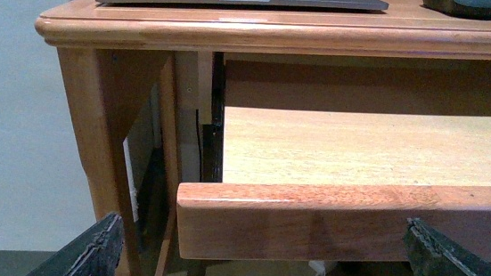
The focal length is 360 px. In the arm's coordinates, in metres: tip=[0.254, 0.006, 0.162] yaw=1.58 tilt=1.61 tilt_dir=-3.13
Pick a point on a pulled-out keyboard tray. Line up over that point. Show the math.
Pulled-out keyboard tray: at (347, 221)
Spot straight below the gripper: below the picture
Offset right in the picture ≈ 0.061 m
Offset up in the picture ≈ 0.084 m
Picture right, in the arm's axes = (cos(yaw), sin(yaw)) = (cos(1.58), sin(1.58)) = (-0.009, 1.000)
Picture up, in the arm's axes = (-sin(yaw), cos(yaw)) = (-1.000, -0.009)
Move = offset right × picture right + offset up × picture up = 0.061 × (-0.009, 1.000) + 0.084 × (-1.000, -0.009) = (-0.085, 0.060) m
New position = tip + move = (0.254, 0.006) + (-0.085, 0.060) = (0.169, 0.066) m
Distance to move = √((-0.085)² + 0.060²) = 0.104 m
Lined up to begin with (within 0.02 m)? 0.104 ≥ 0.02, so no
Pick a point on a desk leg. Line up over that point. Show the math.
Desk leg: at (111, 177)
Spot straight below the gripper: below the picture
Offset right in the picture ≈ -0.139 m
Offset up in the picture ≈ 0.266 m
Picture right, in the arm's axes = (cos(yaw), sin(yaw)) = (cos(1.58), sin(1.58)) = (-0.009, 1.000)
Picture up, in the arm's axes = (-sin(yaw), cos(yaw)) = (-1.000, -0.009)
Move = offset right × picture right + offset up × picture up = -0.139 × (-0.009, 1.000) + 0.266 × (-1.000, -0.009) = (-0.265, -0.141) m
New position = tip + move = (0.254, 0.006) + (-0.265, -0.141) = (-0.011, -0.135) m
Distance to move = √((-0.265)² + (-0.141)²) = 0.300 m
Lined up to begin with (within 0.02 m)? 0.300 ≥ 0.02, so no
